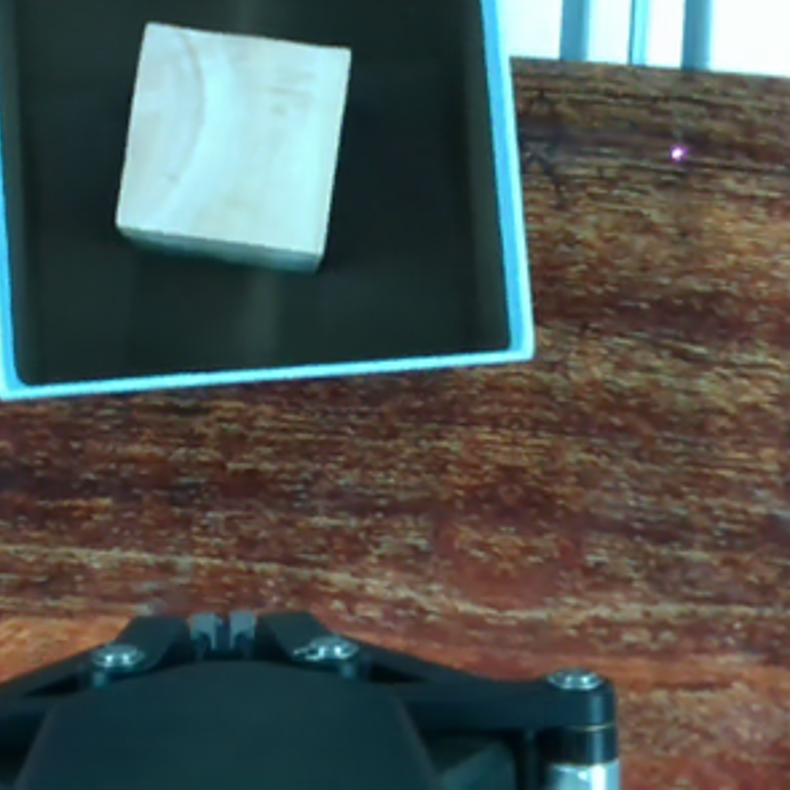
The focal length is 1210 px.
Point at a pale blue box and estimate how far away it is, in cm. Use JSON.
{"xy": [504, 175], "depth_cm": 34.1}
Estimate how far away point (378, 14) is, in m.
0.40
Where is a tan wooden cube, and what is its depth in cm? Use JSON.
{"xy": [234, 145], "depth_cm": 34.2}
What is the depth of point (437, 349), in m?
0.40
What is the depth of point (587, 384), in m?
0.40
